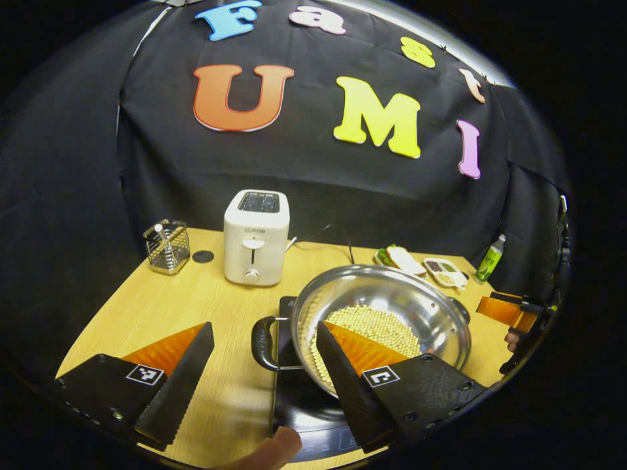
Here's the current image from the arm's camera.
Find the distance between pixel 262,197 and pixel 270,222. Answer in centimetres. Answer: 14.4 cm
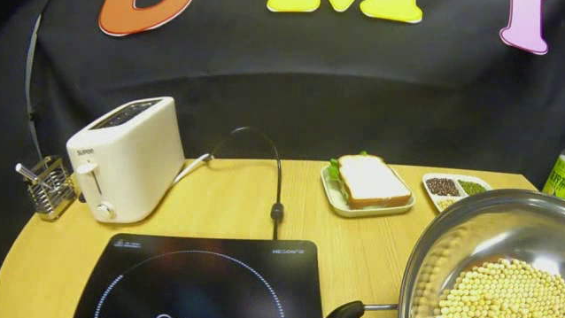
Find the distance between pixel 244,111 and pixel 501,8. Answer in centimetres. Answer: 65.5 cm
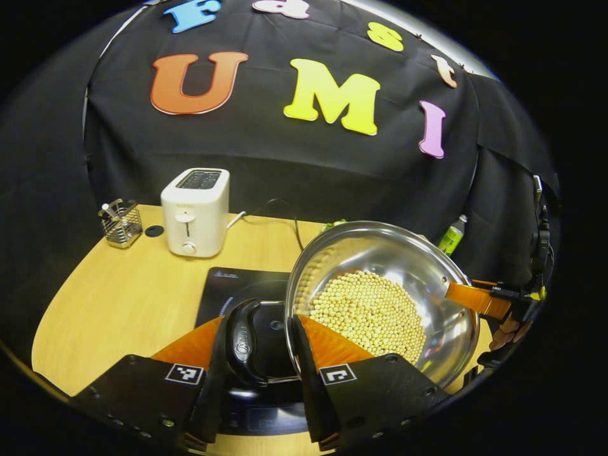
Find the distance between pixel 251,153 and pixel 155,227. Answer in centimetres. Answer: 38.0 cm
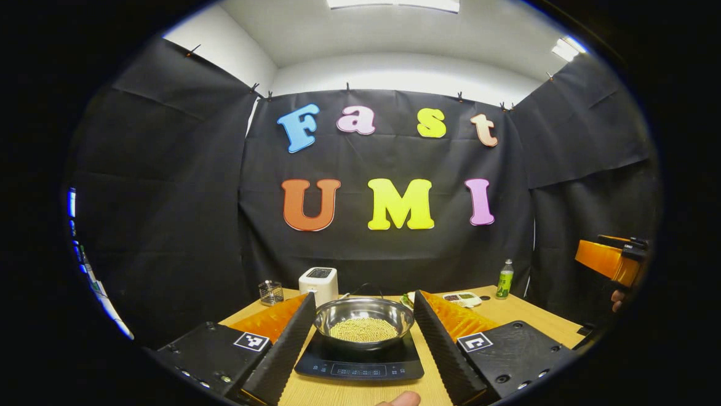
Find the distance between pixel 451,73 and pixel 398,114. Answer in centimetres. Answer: 78.9 cm
